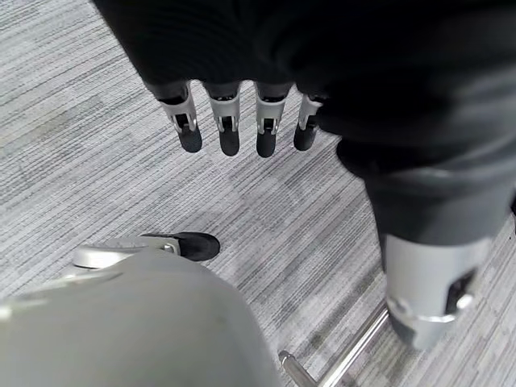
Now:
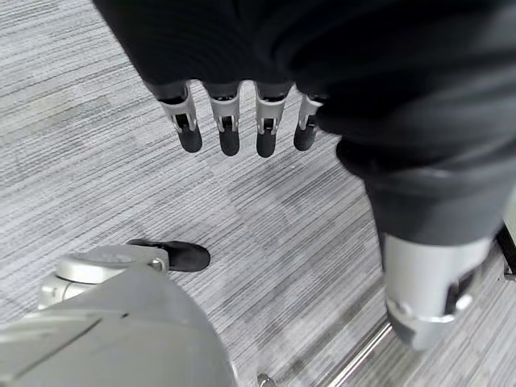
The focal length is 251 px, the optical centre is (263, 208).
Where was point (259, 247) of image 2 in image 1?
[266, 230]
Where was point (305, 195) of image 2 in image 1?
[306, 174]
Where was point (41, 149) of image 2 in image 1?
[42, 155]
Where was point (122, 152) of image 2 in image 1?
[121, 150]
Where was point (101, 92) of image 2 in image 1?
[92, 92]
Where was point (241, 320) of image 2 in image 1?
[257, 302]
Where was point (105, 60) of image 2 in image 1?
[92, 59]
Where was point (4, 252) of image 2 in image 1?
[21, 260]
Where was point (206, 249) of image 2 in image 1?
[215, 237]
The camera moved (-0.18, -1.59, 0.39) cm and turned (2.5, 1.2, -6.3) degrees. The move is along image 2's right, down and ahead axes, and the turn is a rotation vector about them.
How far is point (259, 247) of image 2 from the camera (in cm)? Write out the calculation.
Match in image 1: (266, 230)
Lens distortion: small
Corrected for the turn = (266, 230) rotated by (-2.5, -1.2, 6.3) degrees = (258, 241)
Parallax in y = 241 − 247 = -6 px, too small to triangulate
Depth ≈ 67.2 cm
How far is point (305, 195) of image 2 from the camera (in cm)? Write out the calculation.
Match in image 1: (306, 174)
Lens distortion: small
Corrected for the turn = (306, 174) rotated by (-2.5, -1.2, 6.3) degrees = (303, 190)
Parallax in y = 190 − 195 = -5 px, too small to triangulate
Depth ≈ 73.5 cm
